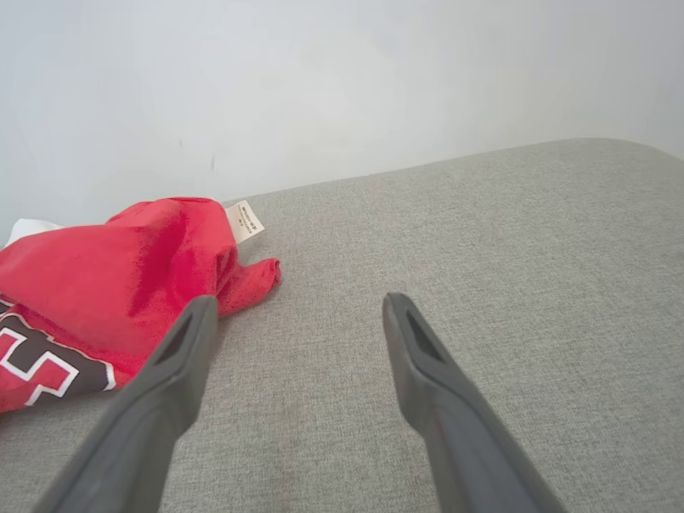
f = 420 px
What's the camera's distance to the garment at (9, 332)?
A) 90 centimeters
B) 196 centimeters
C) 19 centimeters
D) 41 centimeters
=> C)
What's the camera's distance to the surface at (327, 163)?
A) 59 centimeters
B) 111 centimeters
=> A)
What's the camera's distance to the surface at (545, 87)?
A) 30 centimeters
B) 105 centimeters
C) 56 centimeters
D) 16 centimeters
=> C)
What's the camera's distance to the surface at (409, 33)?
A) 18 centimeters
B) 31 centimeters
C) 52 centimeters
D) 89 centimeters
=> C)
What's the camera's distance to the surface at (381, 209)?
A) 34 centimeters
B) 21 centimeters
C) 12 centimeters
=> A)
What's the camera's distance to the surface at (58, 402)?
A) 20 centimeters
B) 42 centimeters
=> A)
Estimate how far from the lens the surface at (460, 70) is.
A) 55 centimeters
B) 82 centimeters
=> A)
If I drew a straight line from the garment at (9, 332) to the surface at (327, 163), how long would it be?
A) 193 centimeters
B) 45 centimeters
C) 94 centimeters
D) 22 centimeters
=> B)
